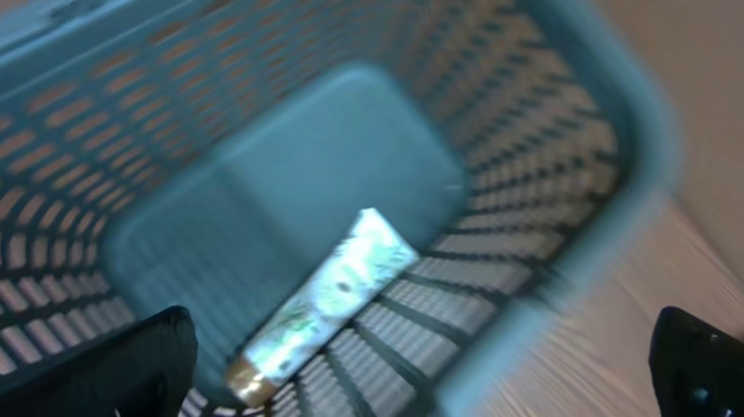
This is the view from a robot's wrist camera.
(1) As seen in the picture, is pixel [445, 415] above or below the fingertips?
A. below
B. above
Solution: A
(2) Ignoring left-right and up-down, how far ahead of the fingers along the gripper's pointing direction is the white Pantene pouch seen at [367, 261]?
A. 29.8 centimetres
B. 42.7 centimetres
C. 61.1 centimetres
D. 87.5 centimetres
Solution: A
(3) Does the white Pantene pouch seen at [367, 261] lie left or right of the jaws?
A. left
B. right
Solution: A
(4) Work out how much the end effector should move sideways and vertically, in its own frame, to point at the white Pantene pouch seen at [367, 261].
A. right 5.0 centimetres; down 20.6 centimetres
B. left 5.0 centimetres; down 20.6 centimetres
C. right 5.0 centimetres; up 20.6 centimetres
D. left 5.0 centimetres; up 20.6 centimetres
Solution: B
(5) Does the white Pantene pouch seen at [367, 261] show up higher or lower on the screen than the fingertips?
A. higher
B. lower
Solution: A
